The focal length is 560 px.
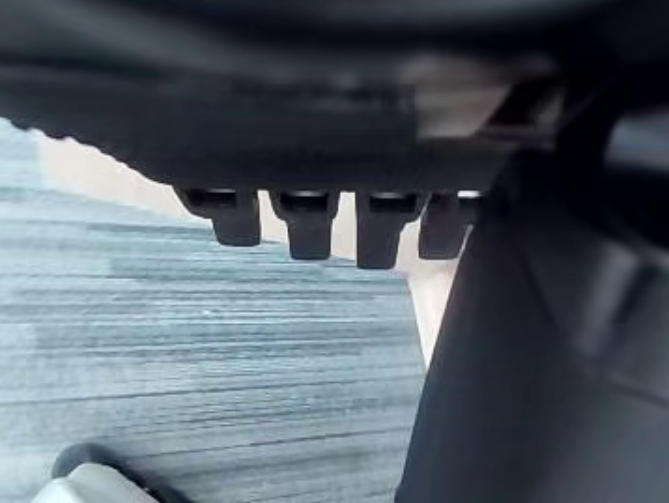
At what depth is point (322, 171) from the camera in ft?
0.247

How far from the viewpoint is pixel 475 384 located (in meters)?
0.055

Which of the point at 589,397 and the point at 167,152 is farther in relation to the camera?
the point at 167,152

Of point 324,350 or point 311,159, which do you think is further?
point 324,350

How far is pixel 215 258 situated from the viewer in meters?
0.648

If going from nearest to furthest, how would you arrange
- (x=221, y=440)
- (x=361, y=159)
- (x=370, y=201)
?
(x=361, y=159) < (x=370, y=201) < (x=221, y=440)

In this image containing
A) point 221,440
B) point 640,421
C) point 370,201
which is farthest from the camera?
point 221,440

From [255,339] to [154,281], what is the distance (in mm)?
126

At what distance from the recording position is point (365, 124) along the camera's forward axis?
5.5 centimetres

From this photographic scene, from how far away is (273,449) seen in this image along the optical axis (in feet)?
1.914

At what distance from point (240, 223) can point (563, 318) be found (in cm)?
9.2

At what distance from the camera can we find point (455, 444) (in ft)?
0.189

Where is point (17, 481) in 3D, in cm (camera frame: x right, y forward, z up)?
(-29.0, 49.5, -21.0)

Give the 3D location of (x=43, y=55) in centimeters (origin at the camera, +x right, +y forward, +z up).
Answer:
(-2.4, 4.9, 1.6)

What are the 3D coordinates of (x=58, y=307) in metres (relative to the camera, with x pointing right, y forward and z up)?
(-0.279, 0.569, -0.058)

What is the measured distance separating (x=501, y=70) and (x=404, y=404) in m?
0.645

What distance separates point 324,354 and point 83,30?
61.7cm

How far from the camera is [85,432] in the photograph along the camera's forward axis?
0.530 m

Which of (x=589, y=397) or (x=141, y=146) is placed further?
(x=141, y=146)

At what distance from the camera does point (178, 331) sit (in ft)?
1.969

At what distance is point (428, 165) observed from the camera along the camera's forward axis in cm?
6.8

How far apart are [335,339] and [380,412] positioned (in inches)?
4.02

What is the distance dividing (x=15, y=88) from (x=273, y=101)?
24 mm
